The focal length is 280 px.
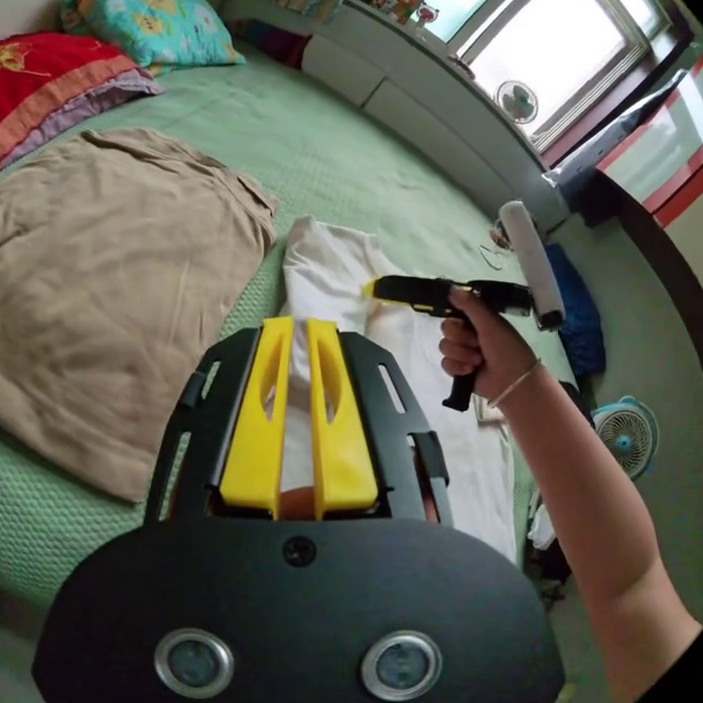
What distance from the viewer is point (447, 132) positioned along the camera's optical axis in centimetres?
131.0

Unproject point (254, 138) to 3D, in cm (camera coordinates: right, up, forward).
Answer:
(-19.9, 47.3, 49.3)

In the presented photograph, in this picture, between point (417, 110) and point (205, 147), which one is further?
point (417, 110)

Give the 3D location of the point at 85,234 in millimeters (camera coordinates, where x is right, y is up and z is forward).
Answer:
(-254, 114, 179)

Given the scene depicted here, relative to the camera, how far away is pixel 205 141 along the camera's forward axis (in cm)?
40.3

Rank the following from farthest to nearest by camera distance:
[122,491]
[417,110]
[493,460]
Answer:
1. [417,110]
2. [493,460]
3. [122,491]

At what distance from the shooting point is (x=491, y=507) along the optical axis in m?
0.451

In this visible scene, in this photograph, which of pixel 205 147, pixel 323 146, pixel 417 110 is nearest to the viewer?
pixel 205 147

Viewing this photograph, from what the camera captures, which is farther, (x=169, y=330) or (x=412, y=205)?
(x=412, y=205)

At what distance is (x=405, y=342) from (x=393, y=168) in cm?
80.3

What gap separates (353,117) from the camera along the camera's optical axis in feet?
3.310

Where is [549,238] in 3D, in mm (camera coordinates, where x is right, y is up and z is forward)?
(1500, 799, 1745)

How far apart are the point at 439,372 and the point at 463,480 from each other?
7.55 inches

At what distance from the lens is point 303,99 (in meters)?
0.810

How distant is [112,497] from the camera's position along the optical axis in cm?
17.1

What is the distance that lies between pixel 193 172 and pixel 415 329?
43.4 centimetres

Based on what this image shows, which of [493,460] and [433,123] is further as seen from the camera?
[433,123]

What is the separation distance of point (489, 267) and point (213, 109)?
1054 millimetres

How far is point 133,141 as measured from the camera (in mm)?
248

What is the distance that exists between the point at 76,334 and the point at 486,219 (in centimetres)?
186.9

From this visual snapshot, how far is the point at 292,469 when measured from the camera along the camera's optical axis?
272 millimetres

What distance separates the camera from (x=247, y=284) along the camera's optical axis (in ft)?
1.059

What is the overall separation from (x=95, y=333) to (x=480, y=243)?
1.312 metres
